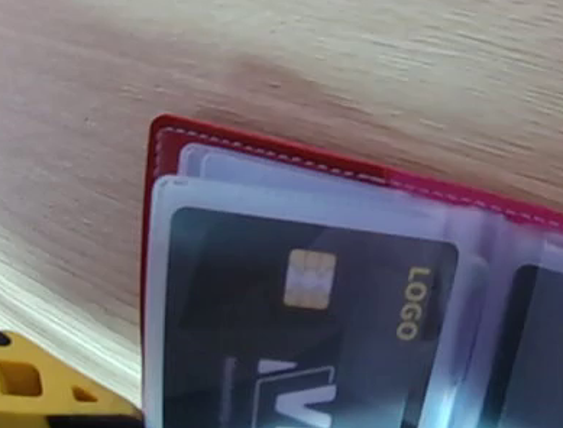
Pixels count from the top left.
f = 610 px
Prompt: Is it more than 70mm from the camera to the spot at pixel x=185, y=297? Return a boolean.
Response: true

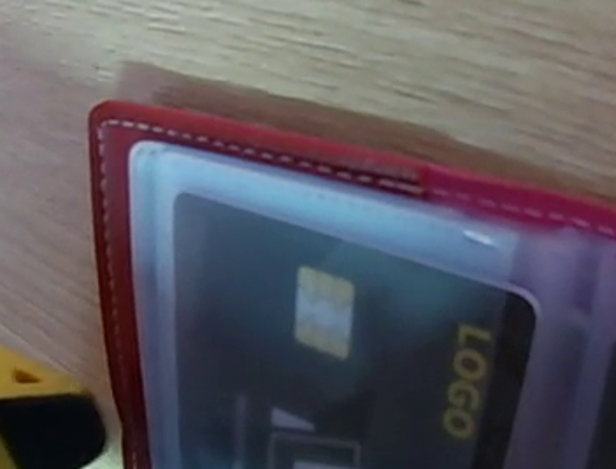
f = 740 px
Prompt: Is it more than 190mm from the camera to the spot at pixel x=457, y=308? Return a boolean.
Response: false

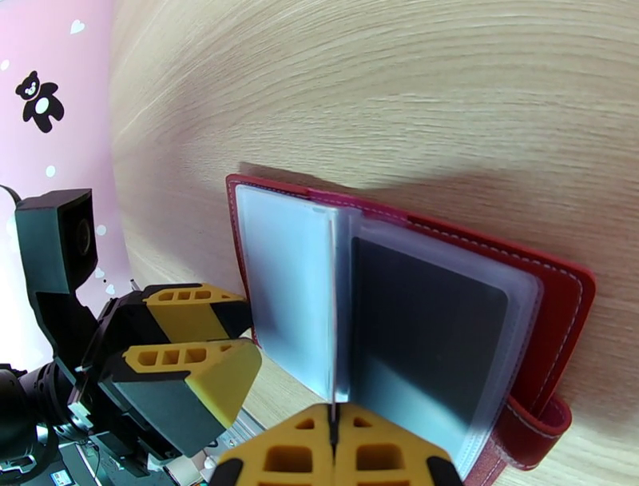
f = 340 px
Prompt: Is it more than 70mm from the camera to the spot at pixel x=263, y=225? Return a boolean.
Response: true

